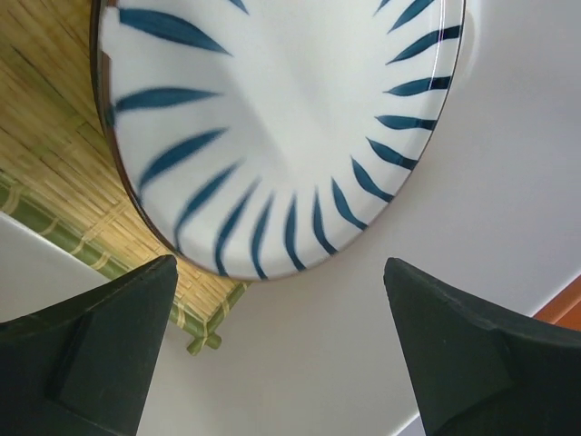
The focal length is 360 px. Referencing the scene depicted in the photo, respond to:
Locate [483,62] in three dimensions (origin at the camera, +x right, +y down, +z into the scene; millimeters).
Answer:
(146, -116, 256)

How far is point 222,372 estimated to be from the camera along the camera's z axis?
0.744ft

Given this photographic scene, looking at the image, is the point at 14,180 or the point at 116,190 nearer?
the point at 14,180

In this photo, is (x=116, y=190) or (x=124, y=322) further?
(x=116, y=190)

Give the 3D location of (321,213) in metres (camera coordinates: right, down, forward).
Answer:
(0.024, -0.005, 0.227)

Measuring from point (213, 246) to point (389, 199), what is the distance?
129mm

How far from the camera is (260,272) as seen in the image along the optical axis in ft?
0.702

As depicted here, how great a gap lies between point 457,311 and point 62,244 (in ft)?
0.523

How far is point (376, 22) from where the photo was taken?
184mm

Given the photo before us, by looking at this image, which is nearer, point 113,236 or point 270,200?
point 113,236

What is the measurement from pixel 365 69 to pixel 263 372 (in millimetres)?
192

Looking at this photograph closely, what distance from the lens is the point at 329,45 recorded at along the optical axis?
0.589 feet

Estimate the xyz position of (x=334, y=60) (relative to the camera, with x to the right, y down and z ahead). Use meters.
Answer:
(0.027, -0.084, 0.185)

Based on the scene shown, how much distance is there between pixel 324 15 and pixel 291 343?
7.42 inches

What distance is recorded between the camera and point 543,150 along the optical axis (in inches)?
8.86

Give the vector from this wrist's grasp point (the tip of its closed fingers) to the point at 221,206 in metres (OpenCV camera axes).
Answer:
(-0.031, -0.026, 0.038)

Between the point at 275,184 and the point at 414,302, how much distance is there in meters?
0.109

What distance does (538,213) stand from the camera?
8.46 inches

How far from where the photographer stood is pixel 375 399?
0.201m

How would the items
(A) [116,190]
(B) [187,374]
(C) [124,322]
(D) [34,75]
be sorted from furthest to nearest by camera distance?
(B) [187,374]
(A) [116,190]
(D) [34,75]
(C) [124,322]

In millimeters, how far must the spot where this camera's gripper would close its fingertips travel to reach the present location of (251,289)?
107

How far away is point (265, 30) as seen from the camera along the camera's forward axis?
15.9cm

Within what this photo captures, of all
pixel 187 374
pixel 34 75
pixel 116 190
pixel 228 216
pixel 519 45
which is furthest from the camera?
pixel 519 45

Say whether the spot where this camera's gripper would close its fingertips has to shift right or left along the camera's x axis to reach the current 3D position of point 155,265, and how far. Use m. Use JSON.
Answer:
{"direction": "left", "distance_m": 0.046}

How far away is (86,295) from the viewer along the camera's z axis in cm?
10.0

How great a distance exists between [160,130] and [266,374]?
0.527ft

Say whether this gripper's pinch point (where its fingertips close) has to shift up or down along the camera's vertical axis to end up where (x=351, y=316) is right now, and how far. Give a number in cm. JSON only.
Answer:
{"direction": "down", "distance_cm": 4.3}
